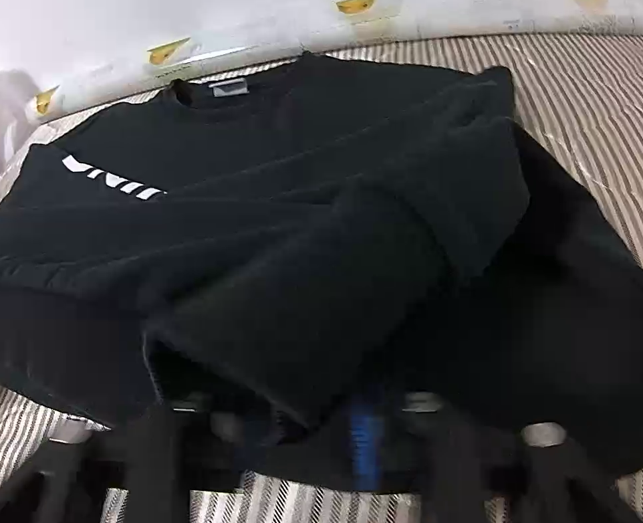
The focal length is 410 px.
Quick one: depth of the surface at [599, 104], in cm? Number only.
25.2
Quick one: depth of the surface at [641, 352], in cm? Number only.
11.7
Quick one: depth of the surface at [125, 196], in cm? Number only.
29.8
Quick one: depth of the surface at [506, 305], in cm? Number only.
15.3
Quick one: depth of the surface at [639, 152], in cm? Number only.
21.6
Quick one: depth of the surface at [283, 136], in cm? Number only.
29.4
